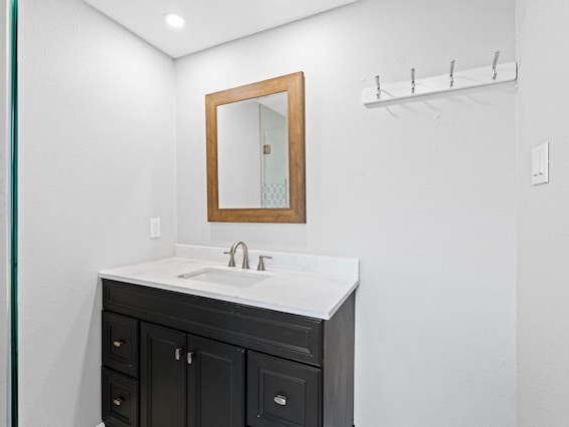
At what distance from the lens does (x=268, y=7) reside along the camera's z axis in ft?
5.16

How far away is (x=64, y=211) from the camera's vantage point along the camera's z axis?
1.44m

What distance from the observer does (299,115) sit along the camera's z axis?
64.7 inches

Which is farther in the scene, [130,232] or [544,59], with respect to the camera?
[130,232]

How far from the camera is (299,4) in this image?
155 centimetres

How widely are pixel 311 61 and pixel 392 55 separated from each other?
427mm

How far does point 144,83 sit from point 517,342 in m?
2.41

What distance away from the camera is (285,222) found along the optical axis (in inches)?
67.7

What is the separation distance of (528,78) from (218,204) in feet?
5.34

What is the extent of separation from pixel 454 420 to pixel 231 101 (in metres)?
2.05

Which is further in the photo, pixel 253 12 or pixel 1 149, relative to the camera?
pixel 253 12

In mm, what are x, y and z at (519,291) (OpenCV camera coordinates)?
(943, 313, 1217)

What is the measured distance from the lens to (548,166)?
2.97 feet

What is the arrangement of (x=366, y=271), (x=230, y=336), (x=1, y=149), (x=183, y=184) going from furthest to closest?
1. (x=183, y=184)
2. (x=366, y=271)
3. (x=230, y=336)
4. (x=1, y=149)

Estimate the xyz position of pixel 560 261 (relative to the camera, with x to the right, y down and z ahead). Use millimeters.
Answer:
(737, 128, 813)

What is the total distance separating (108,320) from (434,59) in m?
2.14

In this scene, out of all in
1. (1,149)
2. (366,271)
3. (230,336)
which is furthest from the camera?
(366,271)

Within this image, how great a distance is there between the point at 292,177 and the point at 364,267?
0.62m

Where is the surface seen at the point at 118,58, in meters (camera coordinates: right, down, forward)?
(-0.99, -0.92, 1.71)

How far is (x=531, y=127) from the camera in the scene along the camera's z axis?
1078mm

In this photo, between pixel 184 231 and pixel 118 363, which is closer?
pixel 118 363

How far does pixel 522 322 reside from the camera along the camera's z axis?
118 cm

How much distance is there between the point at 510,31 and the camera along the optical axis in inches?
50.0
